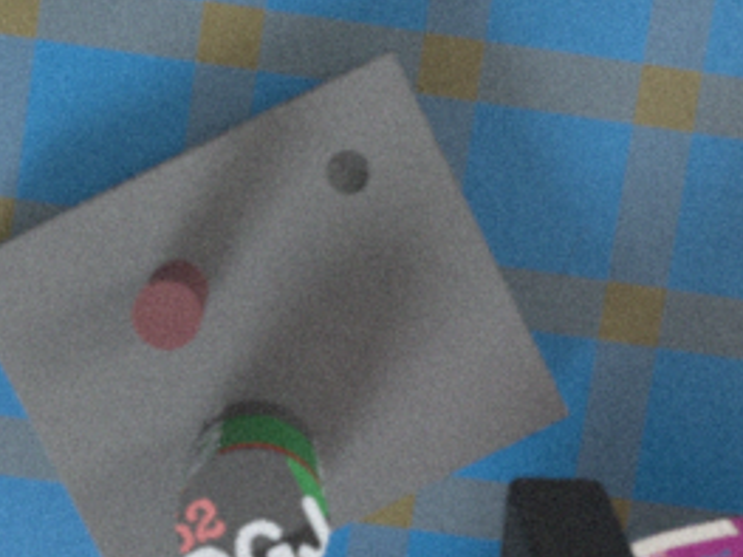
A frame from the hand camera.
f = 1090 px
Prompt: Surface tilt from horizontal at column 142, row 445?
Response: 0 degrees

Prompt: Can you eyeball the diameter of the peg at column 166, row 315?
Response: 1cm

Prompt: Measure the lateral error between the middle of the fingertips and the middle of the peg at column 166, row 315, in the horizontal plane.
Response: 1cm

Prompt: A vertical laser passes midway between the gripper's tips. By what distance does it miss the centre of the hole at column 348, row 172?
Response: 4cm

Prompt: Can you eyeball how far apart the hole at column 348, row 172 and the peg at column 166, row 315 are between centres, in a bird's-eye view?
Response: 4cm

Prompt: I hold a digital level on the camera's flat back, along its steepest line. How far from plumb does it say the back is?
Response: 79 degrees

